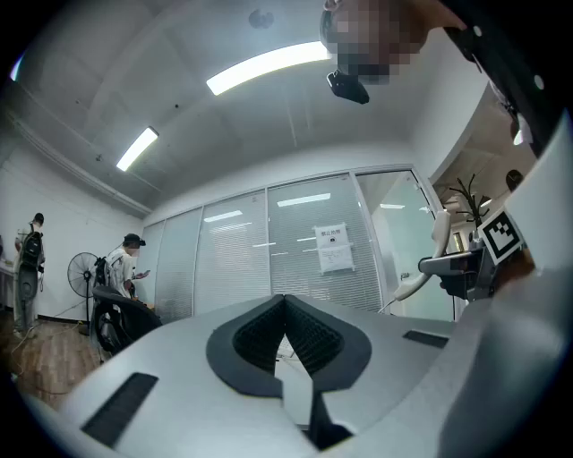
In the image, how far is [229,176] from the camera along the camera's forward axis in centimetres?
203.3

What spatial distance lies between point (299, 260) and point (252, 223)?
2.363ft

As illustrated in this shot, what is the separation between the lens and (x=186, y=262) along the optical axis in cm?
168.9

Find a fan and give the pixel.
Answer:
(83,269)

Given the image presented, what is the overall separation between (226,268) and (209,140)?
232.7 cm

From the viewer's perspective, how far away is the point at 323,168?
162.3 centimetres

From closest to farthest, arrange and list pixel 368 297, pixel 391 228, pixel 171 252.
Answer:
pixel 368 297
pixel 391 228
pixel 171 252

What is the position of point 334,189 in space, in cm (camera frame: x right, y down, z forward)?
(60.5, -46.4, 150.0)

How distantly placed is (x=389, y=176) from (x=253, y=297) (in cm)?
223.6

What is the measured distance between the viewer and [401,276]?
115.6 centimetres

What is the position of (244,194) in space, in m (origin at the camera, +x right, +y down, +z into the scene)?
(-0.530, -0.473, 1.807)

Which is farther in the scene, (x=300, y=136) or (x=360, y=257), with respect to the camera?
(x=300, y=136)

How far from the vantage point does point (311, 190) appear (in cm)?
156.6

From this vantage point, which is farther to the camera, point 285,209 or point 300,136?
point 300,136

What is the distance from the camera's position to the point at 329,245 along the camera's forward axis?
50.83 inches

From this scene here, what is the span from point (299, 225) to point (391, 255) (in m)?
1.080

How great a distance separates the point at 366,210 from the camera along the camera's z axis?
4.293ft

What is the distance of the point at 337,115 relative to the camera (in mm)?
1794
